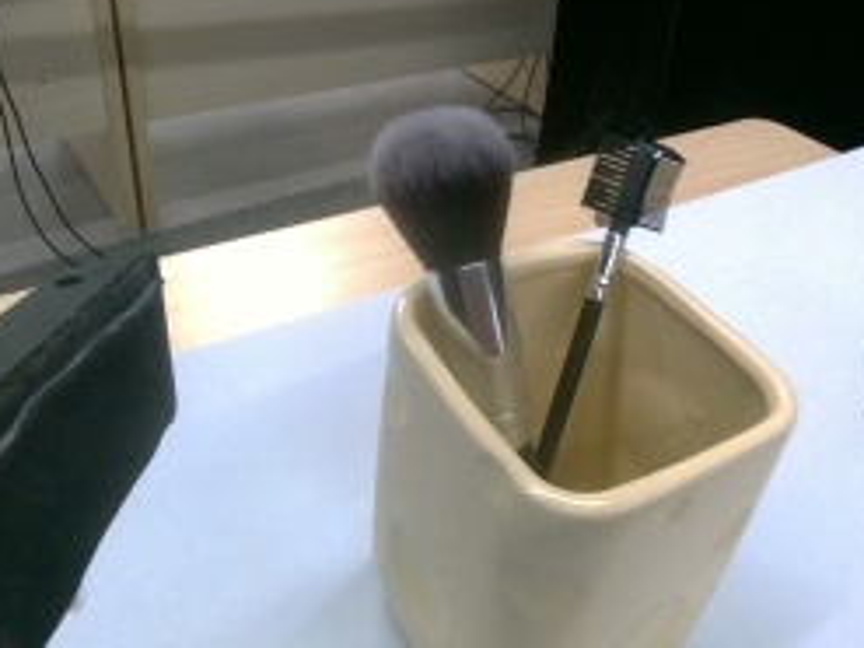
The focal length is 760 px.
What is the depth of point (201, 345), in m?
0.35
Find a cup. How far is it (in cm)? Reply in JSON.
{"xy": [526, 562], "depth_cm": 15.5}
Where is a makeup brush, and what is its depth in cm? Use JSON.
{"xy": [438, 148], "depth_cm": 17.5}
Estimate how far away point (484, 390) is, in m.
0.20
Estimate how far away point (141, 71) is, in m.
1.36
